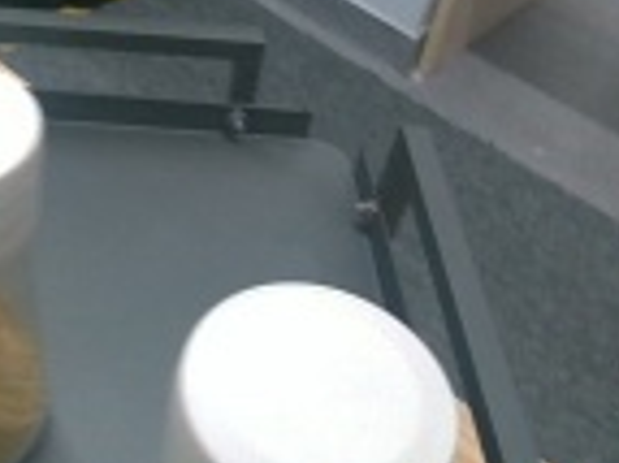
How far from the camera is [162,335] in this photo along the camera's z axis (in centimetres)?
37.5

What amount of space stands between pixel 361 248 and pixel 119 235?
10.9 cm

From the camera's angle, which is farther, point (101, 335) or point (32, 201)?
point (101, 335)

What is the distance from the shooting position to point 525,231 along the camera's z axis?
1.62 metres

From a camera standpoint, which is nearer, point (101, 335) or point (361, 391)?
point (361, 391)

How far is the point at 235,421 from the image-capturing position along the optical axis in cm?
19.2

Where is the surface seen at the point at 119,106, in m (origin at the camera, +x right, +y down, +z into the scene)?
(-0.093, -0.061, 0.452)

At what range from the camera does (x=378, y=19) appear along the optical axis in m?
1.85

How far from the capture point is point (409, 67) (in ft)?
6.12

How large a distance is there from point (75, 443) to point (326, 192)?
0.18 m

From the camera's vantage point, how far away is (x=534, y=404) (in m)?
1.38

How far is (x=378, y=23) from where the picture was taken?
1.85 metres

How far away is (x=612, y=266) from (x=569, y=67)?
55.0cm

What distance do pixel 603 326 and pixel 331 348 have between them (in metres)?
1.36

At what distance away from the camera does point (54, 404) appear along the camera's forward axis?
1.117 ft

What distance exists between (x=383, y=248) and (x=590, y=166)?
1.41 metres

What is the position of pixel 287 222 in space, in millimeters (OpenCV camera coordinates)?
(-11, -4, 436)

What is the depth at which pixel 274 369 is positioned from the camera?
0.662 ft

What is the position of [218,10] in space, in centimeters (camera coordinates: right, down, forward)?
(-18.7, -45.4, 191.6)
